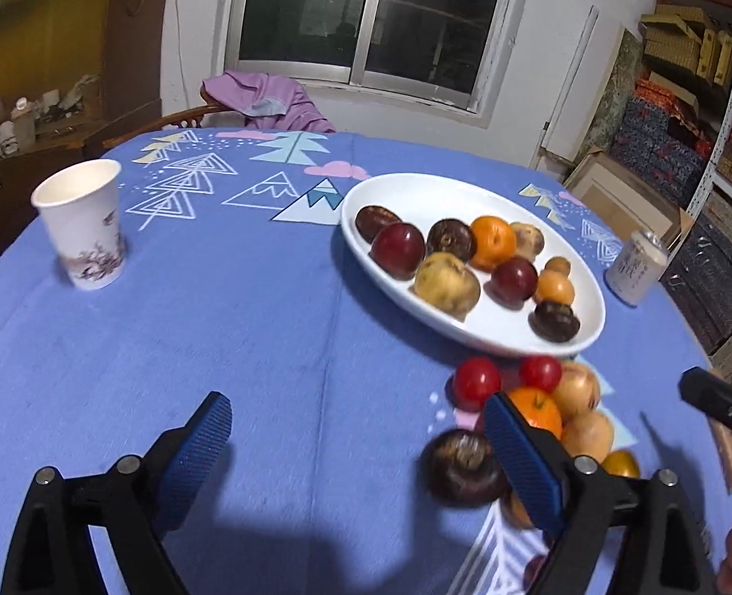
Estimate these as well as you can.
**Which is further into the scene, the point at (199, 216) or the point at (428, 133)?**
The point at (428, 133).

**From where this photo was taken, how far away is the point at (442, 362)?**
21.4 cm.

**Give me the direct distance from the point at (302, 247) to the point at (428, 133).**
122.8 cm.

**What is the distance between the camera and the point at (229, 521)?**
11.7 cm.

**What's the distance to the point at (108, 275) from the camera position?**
19.7 cm.

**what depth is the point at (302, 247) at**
27.5 cm.

